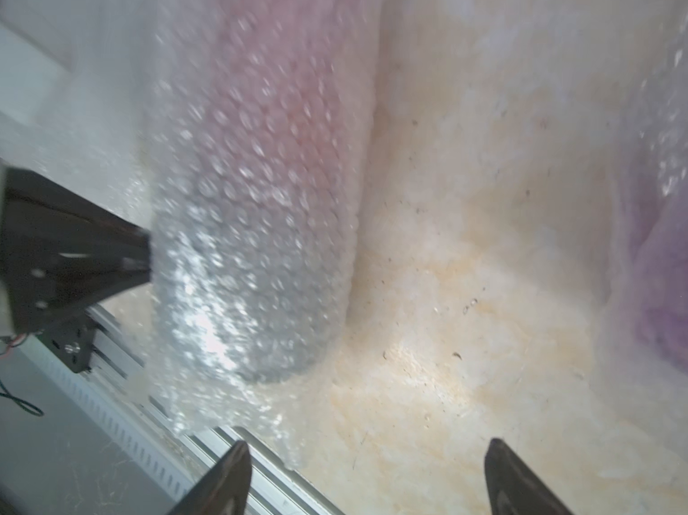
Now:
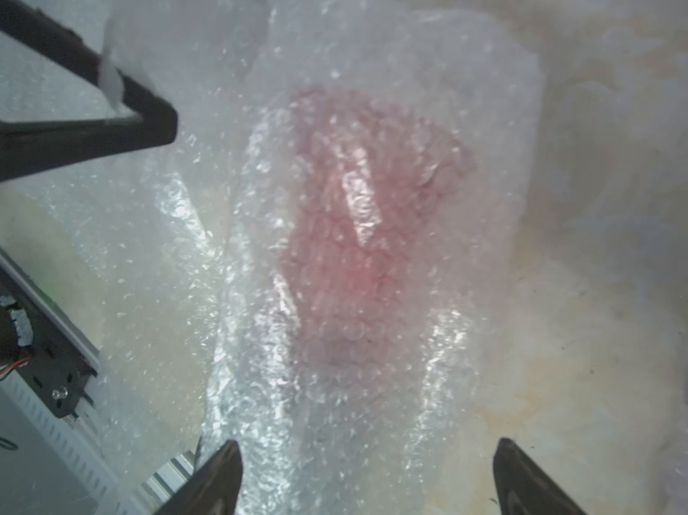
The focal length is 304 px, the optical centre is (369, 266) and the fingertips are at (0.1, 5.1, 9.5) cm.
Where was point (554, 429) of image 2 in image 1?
[501, 263]
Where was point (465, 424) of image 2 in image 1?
[417, 283]
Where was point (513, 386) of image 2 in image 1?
[456, 230]
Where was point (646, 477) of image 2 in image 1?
[599, 289]
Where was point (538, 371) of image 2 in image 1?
[477, 207]
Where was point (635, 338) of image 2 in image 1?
[563, 143]
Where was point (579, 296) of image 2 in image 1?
[501, 116]
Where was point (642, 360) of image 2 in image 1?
[574, 165]
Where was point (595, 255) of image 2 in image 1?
[510, 67]
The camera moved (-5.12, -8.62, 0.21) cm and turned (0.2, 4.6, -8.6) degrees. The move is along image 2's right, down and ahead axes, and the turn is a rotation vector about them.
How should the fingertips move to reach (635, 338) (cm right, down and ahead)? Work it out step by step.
Same point in image 1: (563, 143)
Lens distortion: small, but non-square pixels can throw off triangulation
Depth by eye ≈ 17.5 cm
Right of the camera ≈ 15.4 cm
Down from the camera ≈ 3.8 cm
From the fingertips = (right, down, depth) - fingertips = (15.4, 3.8, 17.5) - (0.1, 5.1, 9.5) = (15.3, -1.3, 8.0) cm
If I closed now, would that point be between the fingertips? no
